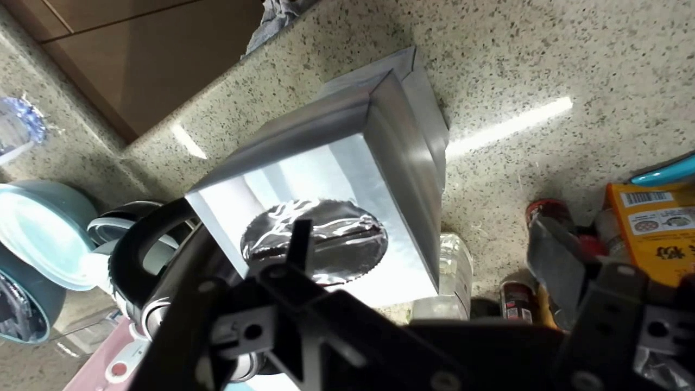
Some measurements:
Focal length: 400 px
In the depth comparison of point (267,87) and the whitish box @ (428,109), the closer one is the whitish box @ (428,109).
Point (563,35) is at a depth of 37 cm.
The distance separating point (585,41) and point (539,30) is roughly 4 cm.
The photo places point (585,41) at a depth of 37 cm.
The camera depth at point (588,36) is 37 cm.
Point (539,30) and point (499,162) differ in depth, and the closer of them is point (539,30).
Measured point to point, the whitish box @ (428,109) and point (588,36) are 16 cm apart.
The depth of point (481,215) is 50 cm.
